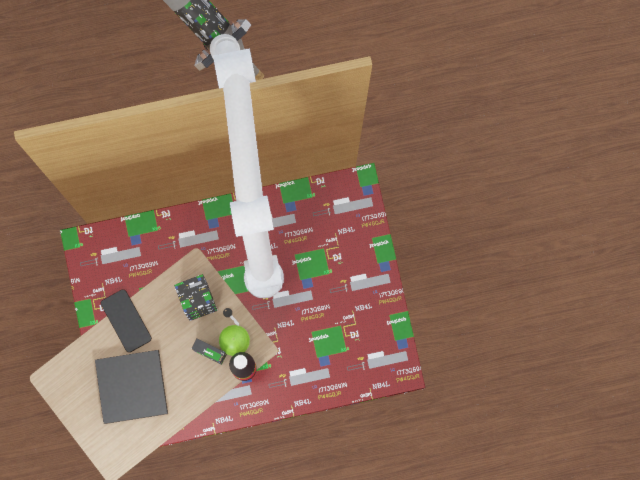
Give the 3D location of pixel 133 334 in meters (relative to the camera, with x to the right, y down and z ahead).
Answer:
(-0.450, 0.228, 3.898)

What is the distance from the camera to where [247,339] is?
3855mm

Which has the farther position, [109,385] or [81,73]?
[81,73]

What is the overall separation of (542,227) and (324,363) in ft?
3.929

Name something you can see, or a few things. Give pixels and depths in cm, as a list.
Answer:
- phone [126,320]: 390.3 cm
- bottle [242,366]: 366.7 cm

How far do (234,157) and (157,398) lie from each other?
0.756 m

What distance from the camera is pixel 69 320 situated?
15.719ft

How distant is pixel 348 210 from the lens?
3956 mm

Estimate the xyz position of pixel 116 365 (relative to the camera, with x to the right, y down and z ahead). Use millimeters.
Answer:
(-487, 301, 3866)

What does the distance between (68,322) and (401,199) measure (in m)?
1.059

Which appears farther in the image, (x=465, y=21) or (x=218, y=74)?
(x=465, y=21)

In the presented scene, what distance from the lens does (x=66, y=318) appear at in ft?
15.721

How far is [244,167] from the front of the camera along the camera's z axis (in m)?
3.366

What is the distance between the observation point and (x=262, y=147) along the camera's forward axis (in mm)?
4217

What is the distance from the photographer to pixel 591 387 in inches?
188.05

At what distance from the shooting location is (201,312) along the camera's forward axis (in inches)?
150.69

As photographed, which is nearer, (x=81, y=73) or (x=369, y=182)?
(x=369, y=182)

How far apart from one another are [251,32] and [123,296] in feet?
4.265
